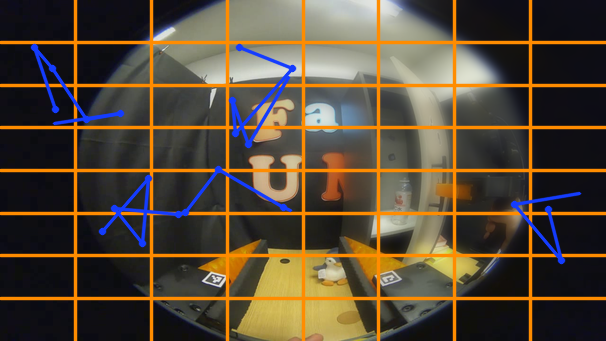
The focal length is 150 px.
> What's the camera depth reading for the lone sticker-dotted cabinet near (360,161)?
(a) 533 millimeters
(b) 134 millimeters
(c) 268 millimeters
a
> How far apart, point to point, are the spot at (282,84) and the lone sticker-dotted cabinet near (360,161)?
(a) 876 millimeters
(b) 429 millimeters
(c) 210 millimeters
a
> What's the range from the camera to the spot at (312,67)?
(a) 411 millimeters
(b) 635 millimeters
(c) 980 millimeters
c
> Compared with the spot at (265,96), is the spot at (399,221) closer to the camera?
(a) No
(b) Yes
b
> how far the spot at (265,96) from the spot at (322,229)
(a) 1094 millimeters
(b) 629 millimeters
a
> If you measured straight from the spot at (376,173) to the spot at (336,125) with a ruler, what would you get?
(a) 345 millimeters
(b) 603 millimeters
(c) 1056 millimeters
b
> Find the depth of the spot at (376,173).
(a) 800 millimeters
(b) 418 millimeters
b
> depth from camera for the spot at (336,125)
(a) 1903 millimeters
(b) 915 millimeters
b
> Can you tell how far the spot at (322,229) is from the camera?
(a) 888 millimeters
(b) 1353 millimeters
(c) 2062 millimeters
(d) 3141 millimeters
a
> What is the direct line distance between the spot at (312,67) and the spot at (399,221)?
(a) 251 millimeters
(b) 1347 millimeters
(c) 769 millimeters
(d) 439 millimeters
b
